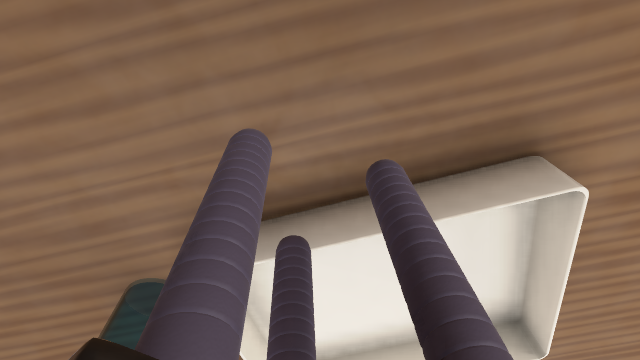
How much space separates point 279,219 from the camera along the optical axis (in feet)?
0.763

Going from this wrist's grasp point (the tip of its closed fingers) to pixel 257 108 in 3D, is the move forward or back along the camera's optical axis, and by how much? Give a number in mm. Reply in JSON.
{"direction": "forward", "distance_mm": 53}

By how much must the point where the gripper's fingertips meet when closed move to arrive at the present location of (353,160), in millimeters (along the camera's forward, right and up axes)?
(77, 28, 17)

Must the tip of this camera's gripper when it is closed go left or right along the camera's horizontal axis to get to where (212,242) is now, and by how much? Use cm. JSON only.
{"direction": "left", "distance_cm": 1.8}

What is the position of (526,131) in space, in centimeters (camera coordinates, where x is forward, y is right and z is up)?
(21.4, 14.1, 3.3)

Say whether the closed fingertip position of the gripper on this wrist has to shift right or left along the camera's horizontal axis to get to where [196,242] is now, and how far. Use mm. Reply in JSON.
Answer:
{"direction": "left", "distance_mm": 21}

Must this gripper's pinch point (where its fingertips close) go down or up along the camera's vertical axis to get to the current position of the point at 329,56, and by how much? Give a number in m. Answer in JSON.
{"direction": "up", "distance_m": 0.075}

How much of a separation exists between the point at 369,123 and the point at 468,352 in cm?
15.9

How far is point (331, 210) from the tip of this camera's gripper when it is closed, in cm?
8.8

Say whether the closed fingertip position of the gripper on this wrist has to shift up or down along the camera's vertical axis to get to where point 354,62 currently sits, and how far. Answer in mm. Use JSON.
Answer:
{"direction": "up", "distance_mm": 72}

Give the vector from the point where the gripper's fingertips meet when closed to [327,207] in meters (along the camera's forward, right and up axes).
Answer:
(0.089, 0.010, -0.017)

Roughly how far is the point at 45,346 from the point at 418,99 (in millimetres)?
411

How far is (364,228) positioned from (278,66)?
4.43 inches

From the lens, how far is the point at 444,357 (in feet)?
0.209

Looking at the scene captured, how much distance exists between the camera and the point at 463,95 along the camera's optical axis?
0.648ft

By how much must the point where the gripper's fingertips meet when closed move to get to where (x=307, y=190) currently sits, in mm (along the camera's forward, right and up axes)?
(88, -5, -4)

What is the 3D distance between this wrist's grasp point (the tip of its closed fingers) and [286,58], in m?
0.084

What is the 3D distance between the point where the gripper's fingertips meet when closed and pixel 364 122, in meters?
0.082

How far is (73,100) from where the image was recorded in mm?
185

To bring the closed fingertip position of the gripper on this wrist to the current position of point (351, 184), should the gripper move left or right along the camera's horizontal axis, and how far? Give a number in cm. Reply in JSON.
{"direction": "right", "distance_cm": 2.8}
